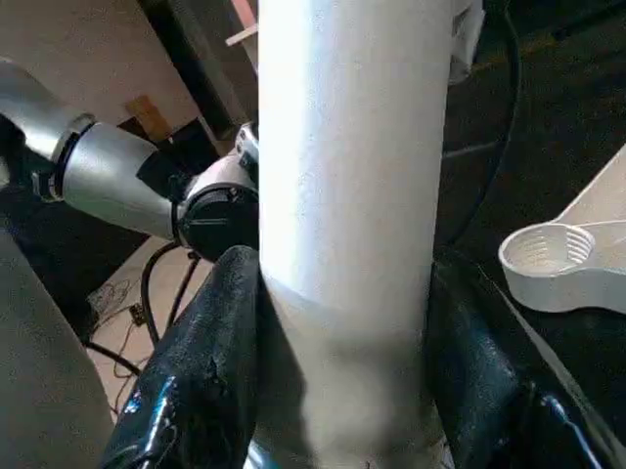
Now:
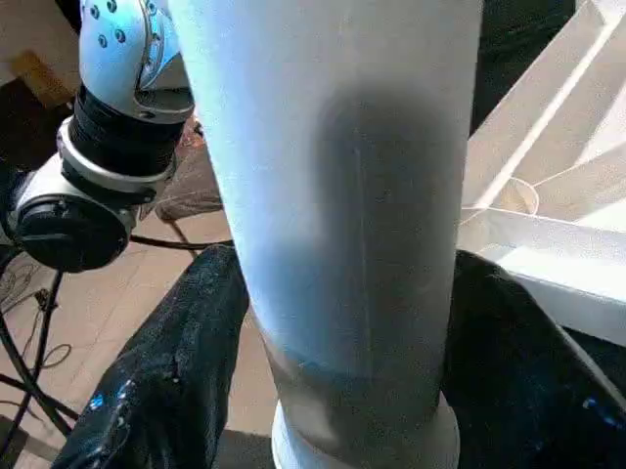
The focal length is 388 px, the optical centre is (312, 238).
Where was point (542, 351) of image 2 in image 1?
on the gripper
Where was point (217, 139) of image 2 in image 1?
moved
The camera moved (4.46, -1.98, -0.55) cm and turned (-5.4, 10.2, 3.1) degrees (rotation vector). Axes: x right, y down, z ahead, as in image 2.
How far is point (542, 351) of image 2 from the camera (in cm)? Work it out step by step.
Match in image 1: it moves with the camera, so can't triangulate
Depth by eye ≈ 6.2 cm
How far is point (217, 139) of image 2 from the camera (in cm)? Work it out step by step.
Match in image 1: it moved, so can't triangulate
Depth by eye ≈ 5.5 cm
